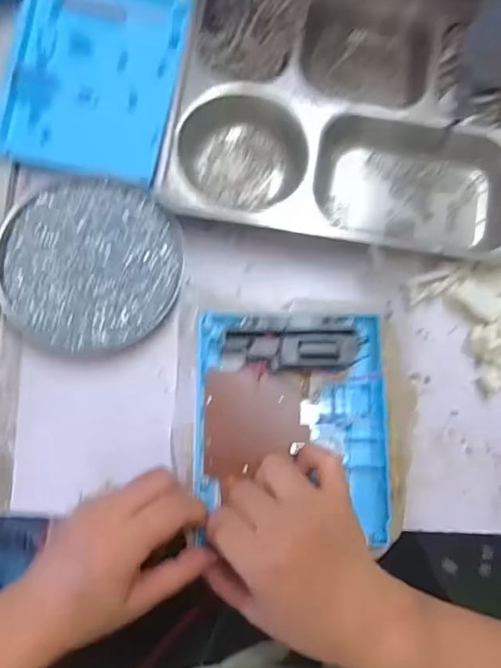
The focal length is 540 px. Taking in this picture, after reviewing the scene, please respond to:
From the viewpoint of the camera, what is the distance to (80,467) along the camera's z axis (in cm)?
41.0

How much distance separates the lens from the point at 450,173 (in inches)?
17.98

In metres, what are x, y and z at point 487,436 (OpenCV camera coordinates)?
(0.187, 0.081, 0.413)

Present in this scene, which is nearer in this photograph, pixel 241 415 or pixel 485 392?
pixel 241 415

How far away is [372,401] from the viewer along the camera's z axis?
379 millimetres

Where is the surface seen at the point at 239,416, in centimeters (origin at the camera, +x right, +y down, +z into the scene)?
(-0.8, 5.9, 38.0)

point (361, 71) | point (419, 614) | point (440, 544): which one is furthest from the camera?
point (440, 544)

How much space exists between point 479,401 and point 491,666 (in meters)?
0.19

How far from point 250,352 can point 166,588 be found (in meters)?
0.16

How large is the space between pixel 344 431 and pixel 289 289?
5.08 inches

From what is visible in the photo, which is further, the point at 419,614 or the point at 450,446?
the point at 450,446

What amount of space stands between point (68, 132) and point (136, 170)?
0.07 metres

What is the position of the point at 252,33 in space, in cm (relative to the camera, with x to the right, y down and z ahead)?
(0.3, -23.2, 43.6)

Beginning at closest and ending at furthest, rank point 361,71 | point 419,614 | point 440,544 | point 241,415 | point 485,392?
1. point 419,614
2. point 241,415
3. point 485,392
4. point 361,71
5. point 440,544

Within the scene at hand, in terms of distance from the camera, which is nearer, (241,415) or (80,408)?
(241,415)

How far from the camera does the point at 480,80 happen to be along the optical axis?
0.887ft

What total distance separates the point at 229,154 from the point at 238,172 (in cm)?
1.7

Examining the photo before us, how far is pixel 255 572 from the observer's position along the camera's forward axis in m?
0.30

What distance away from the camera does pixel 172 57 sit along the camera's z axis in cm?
45.0

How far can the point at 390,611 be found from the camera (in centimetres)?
29.1

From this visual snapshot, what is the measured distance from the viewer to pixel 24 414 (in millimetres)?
418

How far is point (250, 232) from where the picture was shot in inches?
17.38

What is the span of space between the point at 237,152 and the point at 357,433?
24.6cm
